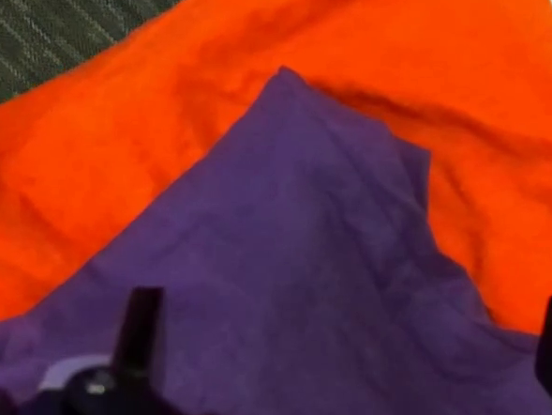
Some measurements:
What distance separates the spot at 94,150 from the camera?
approximately 0.267 metres
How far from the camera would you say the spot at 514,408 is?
approximately 0.230 metres
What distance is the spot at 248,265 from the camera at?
approximately 0.219 metres
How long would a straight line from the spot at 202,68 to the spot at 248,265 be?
approximately 0.081 metres
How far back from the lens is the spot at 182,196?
approximately 0.234 metres
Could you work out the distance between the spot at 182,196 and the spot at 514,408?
approximately 0.131 metres
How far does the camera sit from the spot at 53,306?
approximately 0.248 metres
